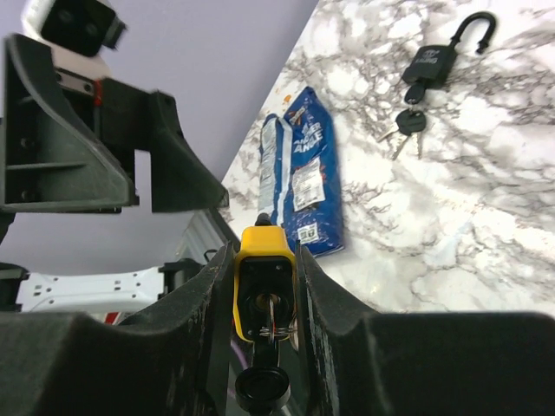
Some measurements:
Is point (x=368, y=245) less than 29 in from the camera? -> yes
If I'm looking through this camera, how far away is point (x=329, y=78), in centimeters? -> 60.9 cm
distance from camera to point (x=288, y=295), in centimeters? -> 14.0 cm
